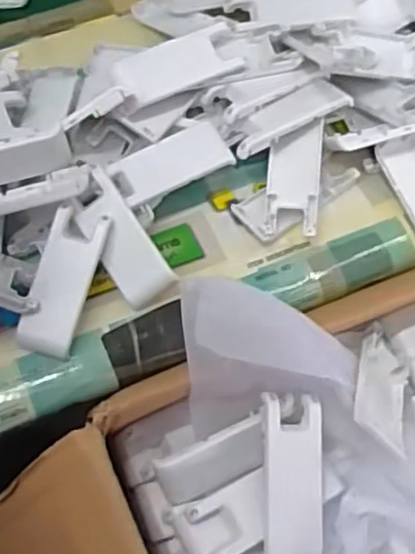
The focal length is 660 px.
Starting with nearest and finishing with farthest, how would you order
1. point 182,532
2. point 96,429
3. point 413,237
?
point 96,429
point 182,532
point 413,237

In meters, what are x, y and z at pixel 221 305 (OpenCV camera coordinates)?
(0.008, 0.016, 0.375)

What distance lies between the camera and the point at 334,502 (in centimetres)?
43.2

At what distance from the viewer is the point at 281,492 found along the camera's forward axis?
1.371 ft

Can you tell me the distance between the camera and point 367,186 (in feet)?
1.78

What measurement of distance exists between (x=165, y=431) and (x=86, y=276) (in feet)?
0.40

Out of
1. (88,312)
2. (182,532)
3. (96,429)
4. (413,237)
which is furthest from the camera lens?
(413,237)

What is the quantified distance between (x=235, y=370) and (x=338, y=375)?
6.7 centimetres

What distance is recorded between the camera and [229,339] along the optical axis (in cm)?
37.5

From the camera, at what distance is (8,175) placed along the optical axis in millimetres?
475

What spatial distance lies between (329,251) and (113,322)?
0.564 feet

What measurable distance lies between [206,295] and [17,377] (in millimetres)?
156

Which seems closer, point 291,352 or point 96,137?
point 291,352

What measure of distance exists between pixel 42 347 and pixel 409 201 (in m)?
0.30

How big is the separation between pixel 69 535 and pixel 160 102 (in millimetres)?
310

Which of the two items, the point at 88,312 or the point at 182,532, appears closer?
the point at 182,532

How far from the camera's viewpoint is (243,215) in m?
0.51

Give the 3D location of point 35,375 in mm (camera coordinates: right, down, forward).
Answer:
(-118, 67, 443)

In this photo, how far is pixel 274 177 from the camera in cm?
51.3

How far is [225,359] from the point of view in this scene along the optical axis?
0.38 meters

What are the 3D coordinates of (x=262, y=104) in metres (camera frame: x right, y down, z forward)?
(0.041, -0.131, 0.516)

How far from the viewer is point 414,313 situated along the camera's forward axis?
19.94 inches
